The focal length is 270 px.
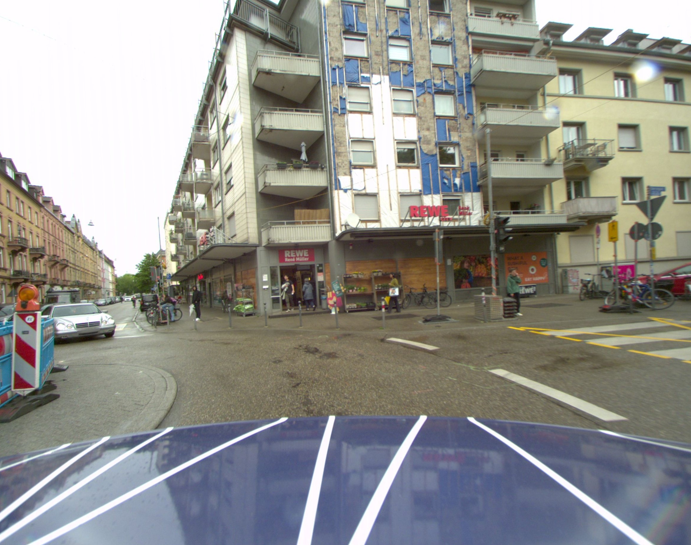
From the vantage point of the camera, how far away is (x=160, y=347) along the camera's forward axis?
8.20 m

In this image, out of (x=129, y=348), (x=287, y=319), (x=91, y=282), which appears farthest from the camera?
(x=91, y=282)

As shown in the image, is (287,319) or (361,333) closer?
(361,333)

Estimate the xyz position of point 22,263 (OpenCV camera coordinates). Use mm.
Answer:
(-38361, -1059, 30185)

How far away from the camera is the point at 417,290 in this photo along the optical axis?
45.6 feet

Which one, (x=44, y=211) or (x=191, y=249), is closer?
(x=191, y=249)

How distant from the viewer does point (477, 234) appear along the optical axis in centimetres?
1282

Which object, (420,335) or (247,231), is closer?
(420,335)

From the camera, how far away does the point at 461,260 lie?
14.5 metres

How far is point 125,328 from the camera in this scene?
14.2 m

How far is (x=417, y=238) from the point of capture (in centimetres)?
1223

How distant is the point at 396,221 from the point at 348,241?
3.00 meters

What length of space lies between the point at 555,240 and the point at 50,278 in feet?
199

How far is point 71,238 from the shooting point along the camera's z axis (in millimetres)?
52173

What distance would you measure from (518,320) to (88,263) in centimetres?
9353

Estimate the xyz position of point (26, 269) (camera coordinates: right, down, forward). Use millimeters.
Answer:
(-38494, -308, 30681)

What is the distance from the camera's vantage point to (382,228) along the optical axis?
1370 centimetres

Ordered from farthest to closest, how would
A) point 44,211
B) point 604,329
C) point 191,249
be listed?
point 44,211 > point 191,249 > point 604,329

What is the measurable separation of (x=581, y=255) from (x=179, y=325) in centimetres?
2263

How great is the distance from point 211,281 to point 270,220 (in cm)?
1191

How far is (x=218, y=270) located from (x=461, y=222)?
16.8 m

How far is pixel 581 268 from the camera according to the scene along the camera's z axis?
1636cm

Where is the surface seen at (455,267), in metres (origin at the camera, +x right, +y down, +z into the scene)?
(5.70, -0.24, 14.42)
